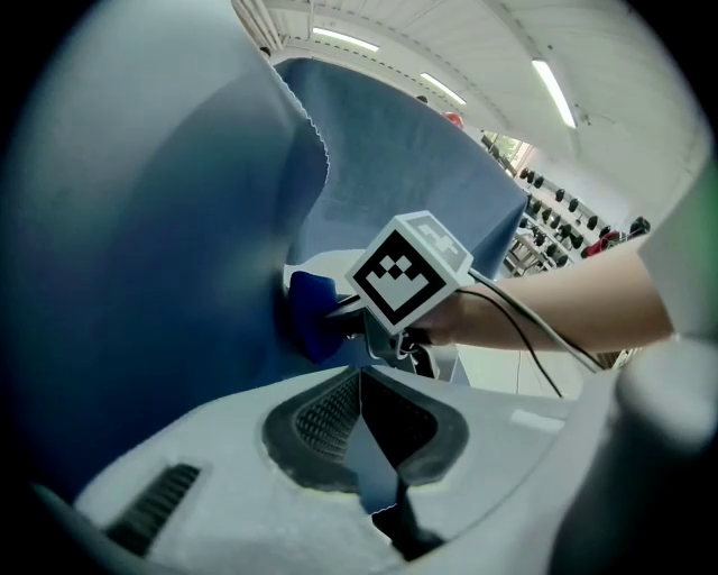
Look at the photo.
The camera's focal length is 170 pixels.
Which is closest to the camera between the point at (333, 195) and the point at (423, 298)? The point at (423, 298)
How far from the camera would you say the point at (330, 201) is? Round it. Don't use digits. Twenty-seven centimetres
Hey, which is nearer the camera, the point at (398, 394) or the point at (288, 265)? The point at (398, 394)
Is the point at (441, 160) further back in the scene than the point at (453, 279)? Yes
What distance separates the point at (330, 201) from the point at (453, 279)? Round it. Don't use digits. Twenty-five centimetres
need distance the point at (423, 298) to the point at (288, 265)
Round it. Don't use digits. Twenty-eight centimetres
